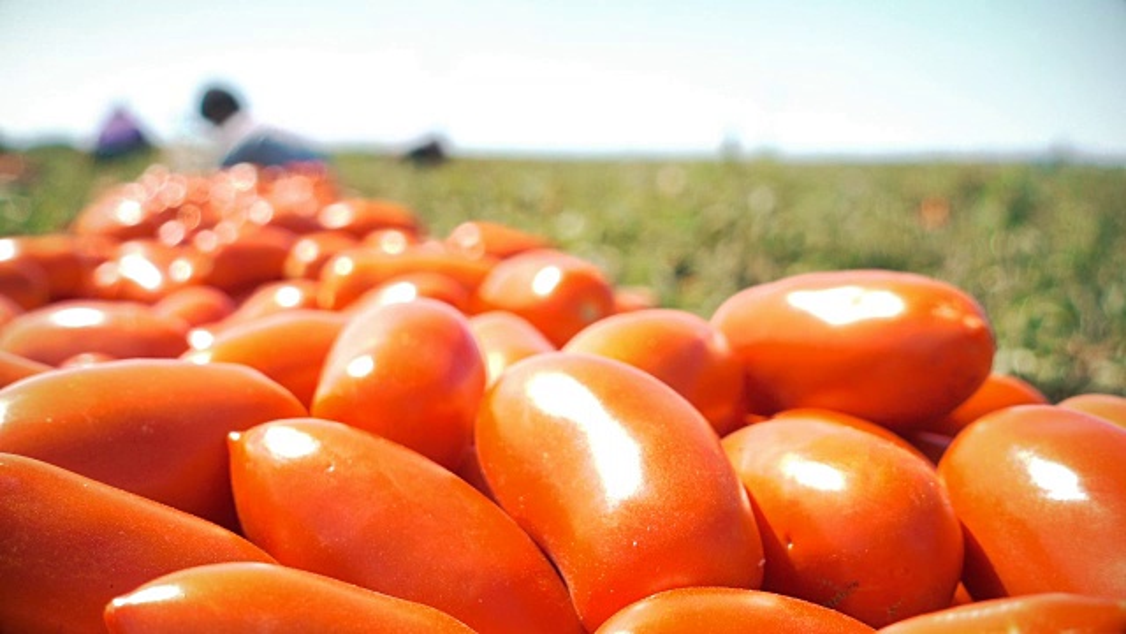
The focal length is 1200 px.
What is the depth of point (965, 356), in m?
0.30
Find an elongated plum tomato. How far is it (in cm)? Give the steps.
Pixel: (859, 344)
Opposite edges: (711, 319), (993, 351)
Span in pixels = sqrt((993 - 711)^2 + (351 - 319)^2) = 284 px
Real span ≈ 7.2 cm
Distance from the camera = focal length * real span / span in pixels = 1200 * 7.2 / 284 = 30.4 cm
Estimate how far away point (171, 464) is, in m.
0.28
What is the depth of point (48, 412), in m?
0.27
